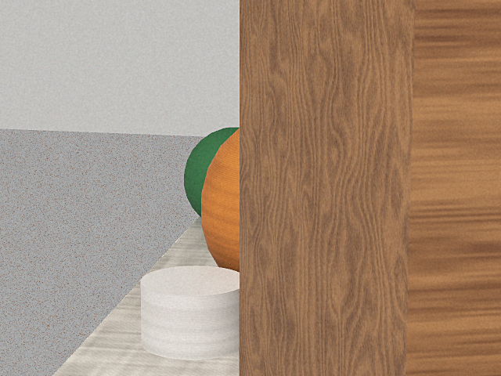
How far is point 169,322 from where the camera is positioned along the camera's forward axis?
0.47 metres

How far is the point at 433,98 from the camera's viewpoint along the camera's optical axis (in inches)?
8.82

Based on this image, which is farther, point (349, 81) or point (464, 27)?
point (349, 81)

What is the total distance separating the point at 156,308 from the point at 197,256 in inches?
4.63

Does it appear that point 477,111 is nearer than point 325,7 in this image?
Yes

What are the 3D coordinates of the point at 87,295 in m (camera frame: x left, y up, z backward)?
(0.358, -0.236, -3.335)

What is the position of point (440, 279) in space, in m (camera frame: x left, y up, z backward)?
(-0.029, -0.014, -0.231)

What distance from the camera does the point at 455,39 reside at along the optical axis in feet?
0.73

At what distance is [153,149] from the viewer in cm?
491.5

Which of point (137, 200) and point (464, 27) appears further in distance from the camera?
point (137, 200)

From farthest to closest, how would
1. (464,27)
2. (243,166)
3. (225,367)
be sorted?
1. (225,367)
2. (243,166)
3. (464,27)

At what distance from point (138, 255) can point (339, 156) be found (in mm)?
3399

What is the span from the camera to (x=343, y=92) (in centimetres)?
26.9

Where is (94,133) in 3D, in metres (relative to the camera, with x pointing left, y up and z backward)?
(0.532, 0.185, -5.174)

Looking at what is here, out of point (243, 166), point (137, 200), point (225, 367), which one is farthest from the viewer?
point (137, 200)

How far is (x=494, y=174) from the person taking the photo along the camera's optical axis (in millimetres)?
228

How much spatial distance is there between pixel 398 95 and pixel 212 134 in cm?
39.1

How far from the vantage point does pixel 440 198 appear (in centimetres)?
22.8

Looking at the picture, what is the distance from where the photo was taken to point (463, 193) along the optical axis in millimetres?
228

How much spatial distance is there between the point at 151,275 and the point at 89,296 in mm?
2864

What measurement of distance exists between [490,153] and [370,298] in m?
0.04

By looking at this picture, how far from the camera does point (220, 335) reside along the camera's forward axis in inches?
18.66

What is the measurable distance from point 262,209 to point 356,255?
94 mm
